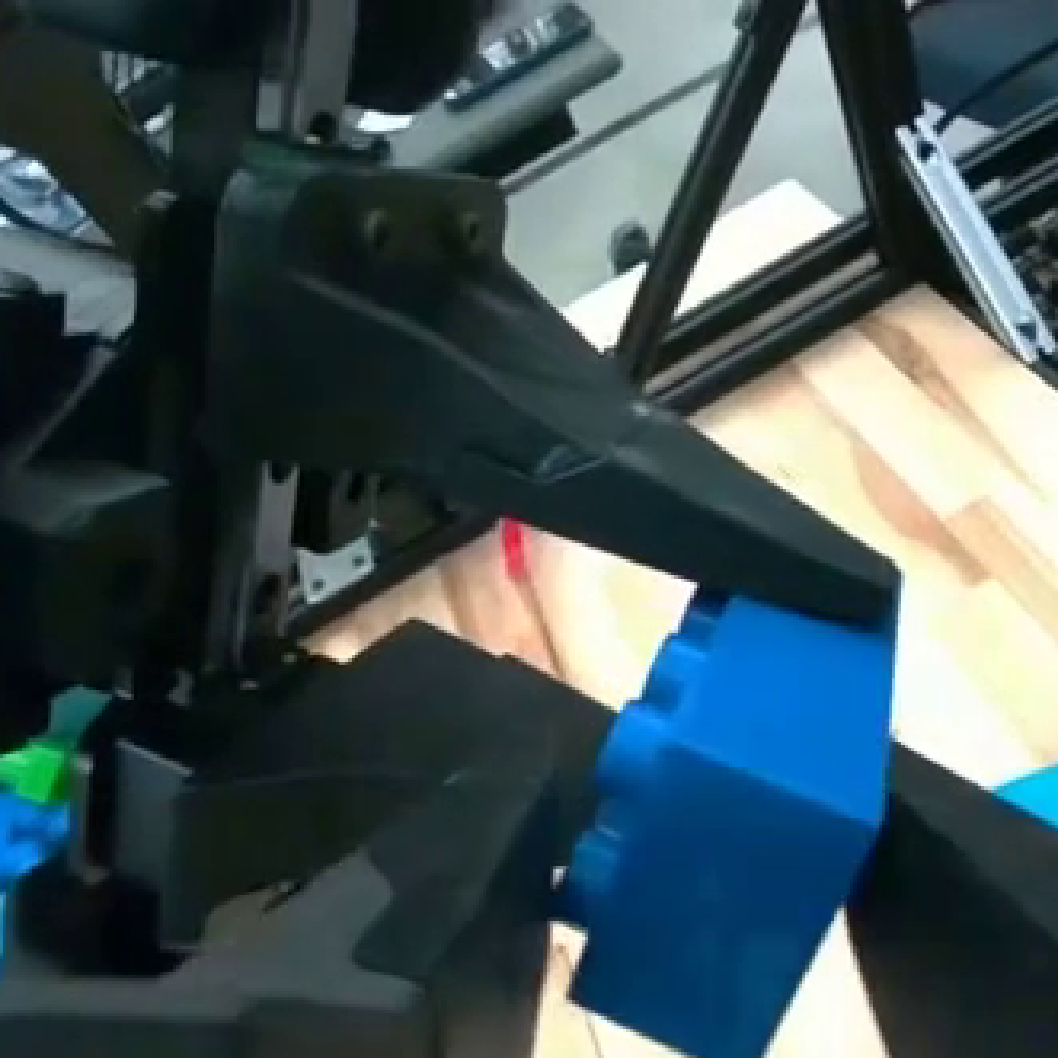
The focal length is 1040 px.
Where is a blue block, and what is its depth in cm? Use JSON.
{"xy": [739, 771], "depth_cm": 8.4}
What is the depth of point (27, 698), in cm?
13.0
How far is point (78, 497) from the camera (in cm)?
11.9
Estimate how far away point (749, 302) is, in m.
0.681
